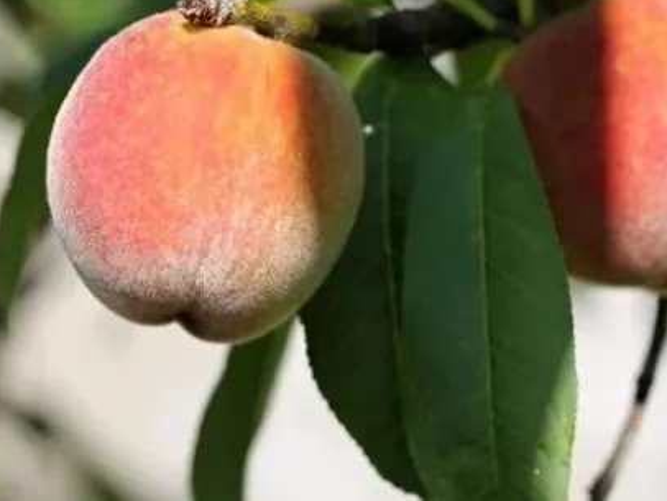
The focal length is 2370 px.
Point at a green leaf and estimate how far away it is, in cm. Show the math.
Location: (377, 268)
Opposite edges: (377, 468), (400, 61)
Apparent size = sqrt((400 - 377)**2 + (468 - 61)**2) = 408 px
Physical size ~ 8.6 cm
Distance from the camera = focal length * physical size / apparent size = 2370 * 8.6 / 408 = 50.0 cm
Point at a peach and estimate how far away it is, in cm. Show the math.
Location: (204, 176)
Opposite edges: (125, 28), (280, 321)
Apparent size = sqrt((280 - 125)**2 + (321 - 28)**2) = 331 px
Physical size ~ 6.4 cm
Distance from the camera = focal length * physical size / apparent size = 2370 * 6.4 / 331 = 45.8 cm
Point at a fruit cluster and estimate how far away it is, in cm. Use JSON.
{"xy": [613, 168], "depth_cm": 50.2}
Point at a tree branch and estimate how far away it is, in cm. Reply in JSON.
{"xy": [500, 4], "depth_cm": 57.0}
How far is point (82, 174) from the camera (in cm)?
46.1
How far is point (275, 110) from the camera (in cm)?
46.0
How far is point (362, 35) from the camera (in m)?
0.520
